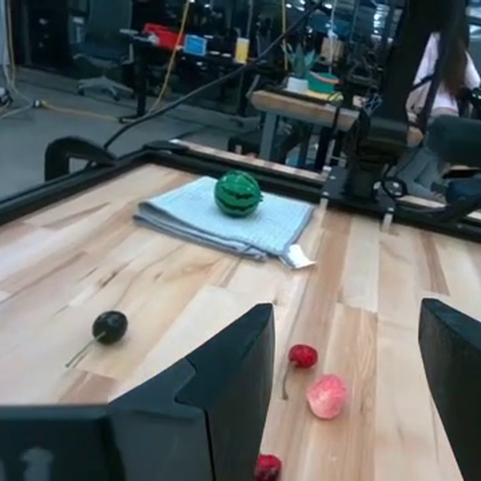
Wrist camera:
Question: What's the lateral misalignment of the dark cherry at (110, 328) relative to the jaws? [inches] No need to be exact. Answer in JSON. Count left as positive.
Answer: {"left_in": 6}

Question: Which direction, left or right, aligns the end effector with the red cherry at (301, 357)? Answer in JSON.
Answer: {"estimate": "left"}

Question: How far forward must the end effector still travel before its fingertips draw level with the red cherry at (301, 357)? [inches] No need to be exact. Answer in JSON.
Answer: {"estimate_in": 8}

